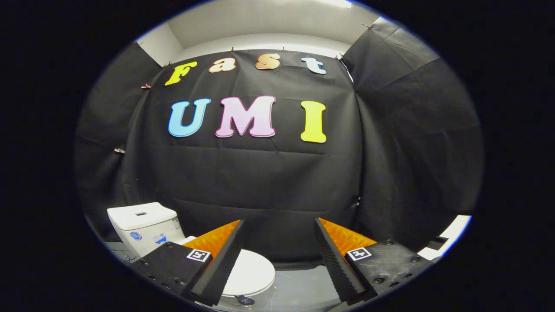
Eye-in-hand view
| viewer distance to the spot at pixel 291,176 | 735 millimetres |
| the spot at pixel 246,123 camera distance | 760 millimetres |
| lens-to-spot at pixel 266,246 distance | 678 millimetres |
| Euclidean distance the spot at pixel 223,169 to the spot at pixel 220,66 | 960 millimetres |
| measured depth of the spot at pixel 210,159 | 726 millimetres |
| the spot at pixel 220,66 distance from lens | 819 millimetres |
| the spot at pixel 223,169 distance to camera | 724 millimetres |
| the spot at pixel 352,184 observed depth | 743 millimetres |
